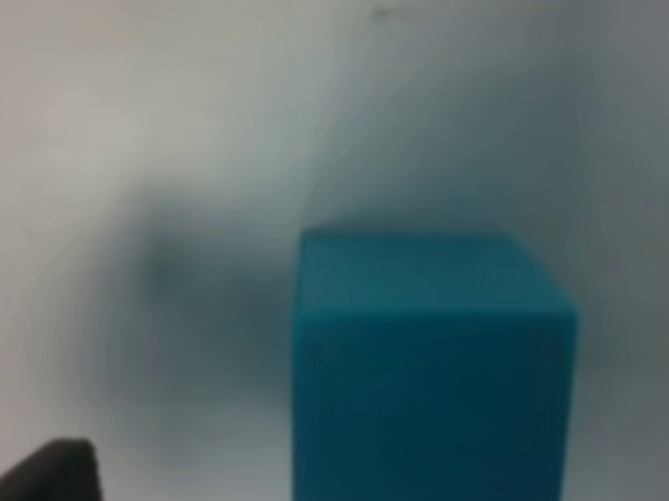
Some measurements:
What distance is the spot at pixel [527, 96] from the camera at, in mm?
The depth is 143 mm.

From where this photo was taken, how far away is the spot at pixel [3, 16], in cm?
Close to 13.7 cm.

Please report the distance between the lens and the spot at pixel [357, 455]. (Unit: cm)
Maybe 11.2 cm.

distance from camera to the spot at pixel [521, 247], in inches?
The spot at pixel [521, 247] sits about 5.8 in away.

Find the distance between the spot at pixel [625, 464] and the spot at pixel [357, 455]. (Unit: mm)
It's about 75 mm.

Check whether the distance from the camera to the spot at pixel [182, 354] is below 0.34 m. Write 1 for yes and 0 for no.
1

